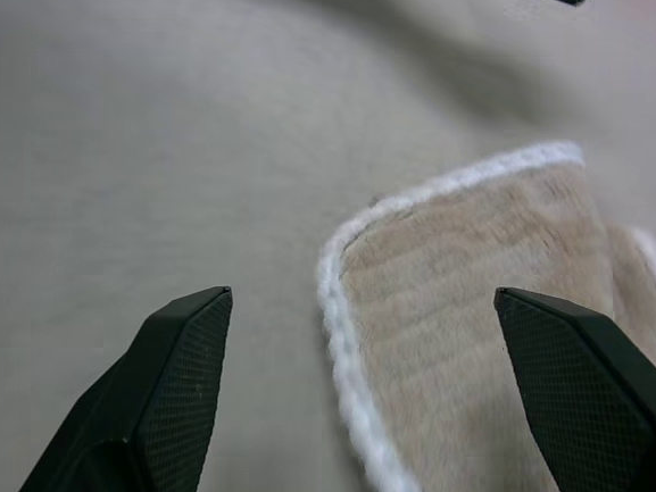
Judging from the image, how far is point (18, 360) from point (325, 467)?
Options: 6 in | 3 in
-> 3 in
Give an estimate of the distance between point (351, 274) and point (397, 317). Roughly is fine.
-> 1 in
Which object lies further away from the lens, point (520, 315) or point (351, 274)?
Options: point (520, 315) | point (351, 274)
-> point (351, 274)
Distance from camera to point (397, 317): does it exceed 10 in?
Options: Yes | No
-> No
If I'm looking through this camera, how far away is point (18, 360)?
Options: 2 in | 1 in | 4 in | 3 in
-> 4 in
